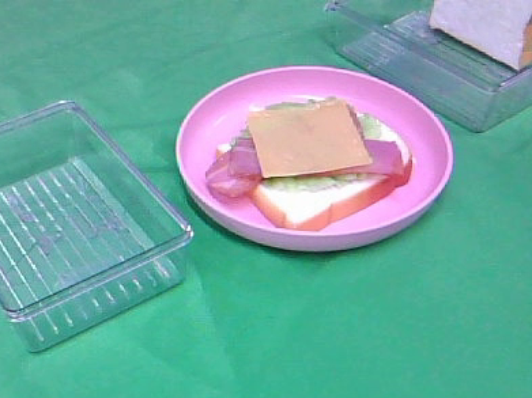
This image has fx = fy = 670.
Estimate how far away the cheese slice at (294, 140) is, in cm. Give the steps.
Real size ≈ 8.0 cm
Edges: (256, 147), (358, 130)
Size in pixels = √((358 − 256)² + (147 − 130)²) = 103 px
Depth = focal length × real size / size in pixels = 670 × 8.0 / 103 = 52.0 cm
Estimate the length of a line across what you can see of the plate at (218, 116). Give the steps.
Real size ≈ 20.7 cm
Edges: (177, 158), (452, 158)
Size in pixels = 452 − 177 = 275 px
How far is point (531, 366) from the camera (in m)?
0.420
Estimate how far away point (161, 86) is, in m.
0.641
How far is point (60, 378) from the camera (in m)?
0.429
